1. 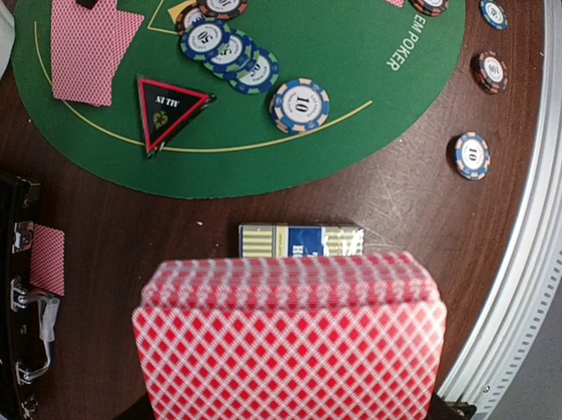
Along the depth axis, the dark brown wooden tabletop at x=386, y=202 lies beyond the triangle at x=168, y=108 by 3.1 cm.
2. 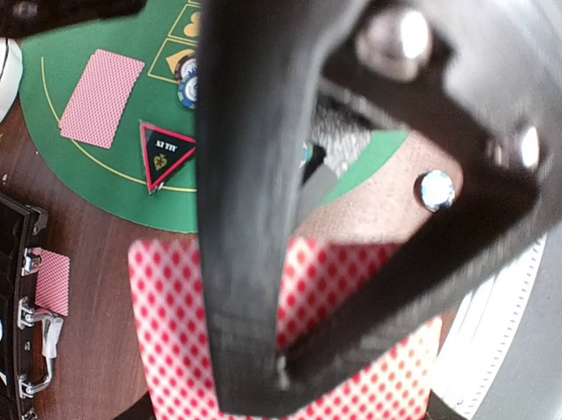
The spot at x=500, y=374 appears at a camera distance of 29.2 cm.
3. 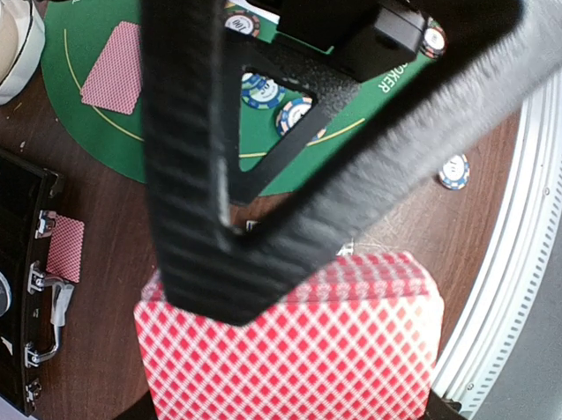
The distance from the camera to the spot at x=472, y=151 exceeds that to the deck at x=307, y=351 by 22.1 cm.
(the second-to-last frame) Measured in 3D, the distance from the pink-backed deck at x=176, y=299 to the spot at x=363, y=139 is 8.6 cm.
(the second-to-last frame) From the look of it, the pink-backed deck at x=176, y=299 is 5.4 cm from the camera.
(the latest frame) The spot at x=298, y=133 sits 12.7 cm from the camera.
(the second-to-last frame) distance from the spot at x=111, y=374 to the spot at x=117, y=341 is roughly 4.5 cm
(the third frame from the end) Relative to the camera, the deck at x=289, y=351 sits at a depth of 5.1 cm.
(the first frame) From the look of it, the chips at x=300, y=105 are 20.4 cm from the camera.
